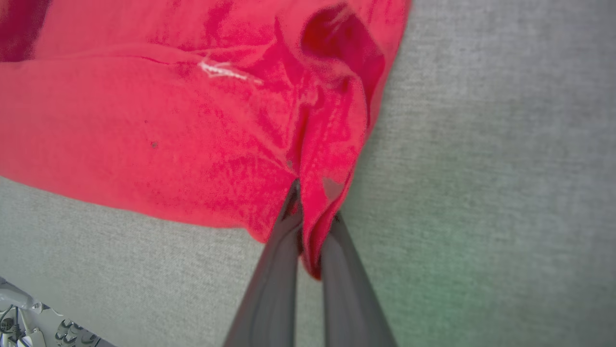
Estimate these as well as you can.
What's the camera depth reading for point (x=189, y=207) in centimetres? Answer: The range from the camera to point (x=189, y=207) is 11.5 centimeters.
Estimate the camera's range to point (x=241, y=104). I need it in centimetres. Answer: The depth of point (x=241, y=104) is 10.1 centimeters.
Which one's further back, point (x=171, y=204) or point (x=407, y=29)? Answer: Out of point (x=171, y=204) and point (x=407, y=29), the one further from the camera is point (x=171, y=204).
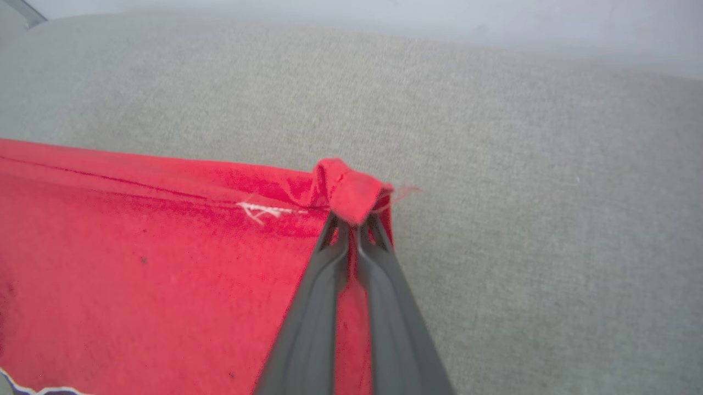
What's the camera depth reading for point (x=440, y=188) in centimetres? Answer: The range from the camera to point (x=440, y=188) is 20.4 centimeters.
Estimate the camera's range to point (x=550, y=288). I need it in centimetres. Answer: The depth of point (x=550, y=288) is 17.1 centimeters.
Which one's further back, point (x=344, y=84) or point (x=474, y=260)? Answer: Out of point (x=344, y=84) and point (x=474, y=260), the one further from the camera is point (x=344, y=84).
